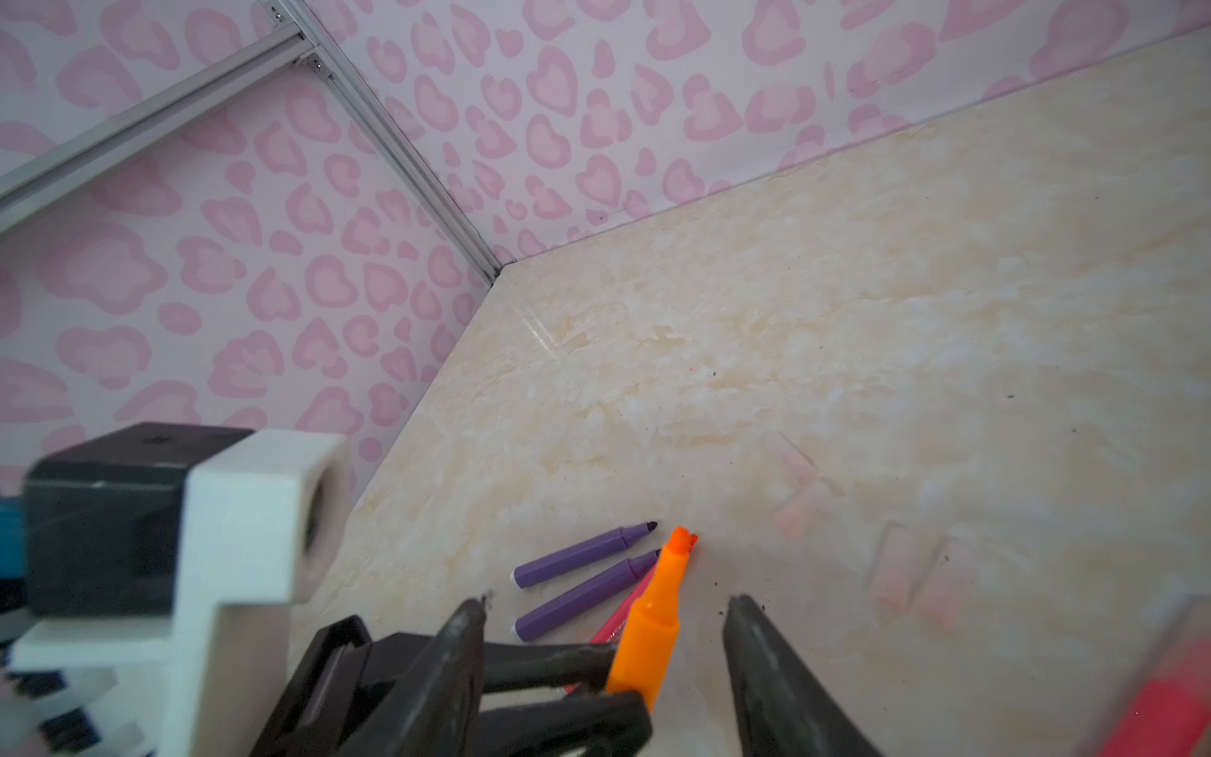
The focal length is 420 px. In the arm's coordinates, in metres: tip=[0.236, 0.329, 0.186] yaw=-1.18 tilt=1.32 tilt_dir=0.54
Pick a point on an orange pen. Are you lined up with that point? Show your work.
Orange pen: at (653, 626)
Spot straight below the gripper: (791, 746)
Offset right in the image ≈ -0.002 m
Offset up in the image ≈ 0.009 m
Image right, in the arm's axes = (cos(yaw), sin(yaw)) = (cos(-1.18), sin(-1.18)) = (0.381, -0.925)
Image up, in the arm's axes = (-sin(yaw), cos(yaw)) = (0.925, 0.381)
Move = offset right * image right + offset up * image up = -0.002 * (0.381, -0.925) + 0.009 * (0.925, 0.381) = (0.008, 0.005) m
Goal = tip + move = (0.236, 0.329) + (0.008, 0.005) = (0.244, 0.334) m
Length of the move = sqrt(0.008^2 + 0.005^2) = 0.009 m
Lined up (within 0.02 m)? 0.009 < 0.02, so yes
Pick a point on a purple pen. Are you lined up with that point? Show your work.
Purple pen: at (615, 540)
Spot straight below the gripper: (791, 746)
Offset right in the image ≈ -0.082 m
Offset up in the image ≈ 0.113 m
Image right, in the arm's axes = (cos(yaw), sin(yaw)) = (cos(-1.18), sin(-1.18)) = (0.381, -0.925)
Image up, in the arm's axes = (-sin(yaw), cos(yaw)) = (0.925, 0.381)
Move = offset right * image right + offset up * image up = -0.082 * (0.381, -0.925) + 0.113 * (0.925, 0.381) = (0.073, 0.119) m
Goal = tip + move = (0.236, 0.329) + (0.073, 0.119) = (0.309, 0.448) m
Length of the move = sqrt(0.073^2 + 0.119^2) = 0.140 m
Lined up (within 0.02 m)? 0.140 >= 0.02, so no
